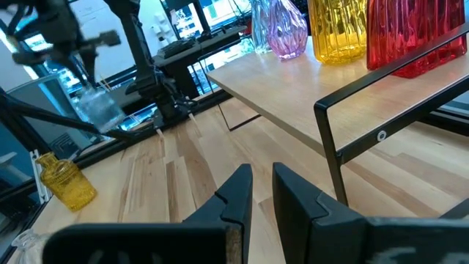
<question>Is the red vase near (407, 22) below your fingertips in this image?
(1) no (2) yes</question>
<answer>(1) no</answer>
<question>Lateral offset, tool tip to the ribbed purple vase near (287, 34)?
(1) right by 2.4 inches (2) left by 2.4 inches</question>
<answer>(1) right by 2.4 inches</answer>
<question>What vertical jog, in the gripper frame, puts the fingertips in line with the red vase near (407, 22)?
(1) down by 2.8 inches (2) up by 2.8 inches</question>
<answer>(2) up by 2.8 inches</answer>
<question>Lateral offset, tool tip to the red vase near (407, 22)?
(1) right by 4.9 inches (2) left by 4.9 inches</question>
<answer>(1) right by 4.9 inches</answer>
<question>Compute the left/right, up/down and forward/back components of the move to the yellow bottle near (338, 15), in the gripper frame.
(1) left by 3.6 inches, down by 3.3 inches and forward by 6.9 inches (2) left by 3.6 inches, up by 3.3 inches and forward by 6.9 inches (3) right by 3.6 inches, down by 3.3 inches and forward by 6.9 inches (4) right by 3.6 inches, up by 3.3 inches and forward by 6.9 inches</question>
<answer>(4) right by 3.6 inches, up by 3.3 inches and forward by 6.9 inches</answer>
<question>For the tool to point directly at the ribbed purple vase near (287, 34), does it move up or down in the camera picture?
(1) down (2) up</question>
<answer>(2) up</answer>
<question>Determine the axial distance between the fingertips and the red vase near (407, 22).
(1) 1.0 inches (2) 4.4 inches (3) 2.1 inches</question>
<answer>(2) 4.4 inches</answer>
